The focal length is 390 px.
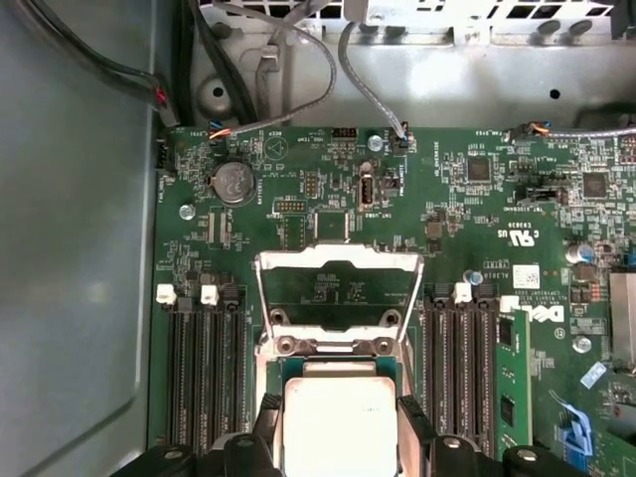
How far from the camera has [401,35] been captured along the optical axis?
21.8 cm

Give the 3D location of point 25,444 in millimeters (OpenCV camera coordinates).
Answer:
(-87, 60, 116)

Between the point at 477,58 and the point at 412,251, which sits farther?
the point at 477,58

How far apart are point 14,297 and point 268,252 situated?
0.251 ft

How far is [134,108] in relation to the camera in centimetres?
18.1

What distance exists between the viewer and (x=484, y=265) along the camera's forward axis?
194 mm

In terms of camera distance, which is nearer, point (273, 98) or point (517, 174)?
point (517, 174)

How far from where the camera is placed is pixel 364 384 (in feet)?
0.48

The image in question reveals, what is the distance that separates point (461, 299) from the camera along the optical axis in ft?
0.57

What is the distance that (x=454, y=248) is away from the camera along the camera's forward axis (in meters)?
0.19

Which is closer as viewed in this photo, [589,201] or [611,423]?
[611,423]

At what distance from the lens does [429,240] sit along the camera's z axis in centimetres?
19.5

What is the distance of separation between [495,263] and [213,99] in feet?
0.57

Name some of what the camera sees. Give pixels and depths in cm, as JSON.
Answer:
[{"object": "green motherboard", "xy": [478, 218], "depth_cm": 19.5}, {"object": "cpu cover", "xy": [339, 252], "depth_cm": 13.8}]

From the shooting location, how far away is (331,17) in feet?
0.68

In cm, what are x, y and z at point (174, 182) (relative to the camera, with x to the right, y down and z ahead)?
(-7.3, -3.1, 20.0)

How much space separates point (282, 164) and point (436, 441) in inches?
5.63

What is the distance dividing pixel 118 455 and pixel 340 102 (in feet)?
0.66
